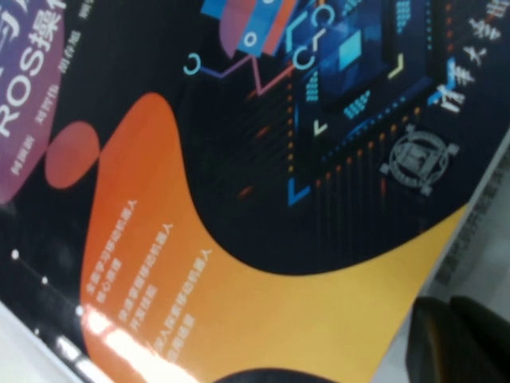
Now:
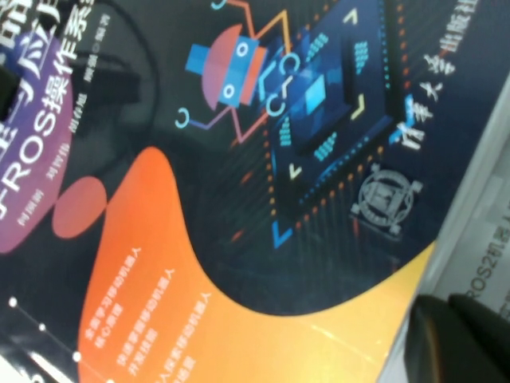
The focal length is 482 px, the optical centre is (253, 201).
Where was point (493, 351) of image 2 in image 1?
on the gripper
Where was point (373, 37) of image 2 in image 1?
out of view
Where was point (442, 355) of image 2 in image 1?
on the gripper
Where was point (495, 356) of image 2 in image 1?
on the gripper
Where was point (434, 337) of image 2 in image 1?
on the gripper
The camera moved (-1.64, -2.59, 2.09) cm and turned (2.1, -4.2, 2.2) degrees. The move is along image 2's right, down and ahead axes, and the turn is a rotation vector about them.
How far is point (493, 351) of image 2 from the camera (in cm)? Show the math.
Match in image 1: it moves with the camera, so can't triangulate
Estimated depth ≈ 9.1 cm
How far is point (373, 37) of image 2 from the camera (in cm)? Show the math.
Match in image 1: out of view, so can't triangulate
Estimated depth ≈ 14.3 cm
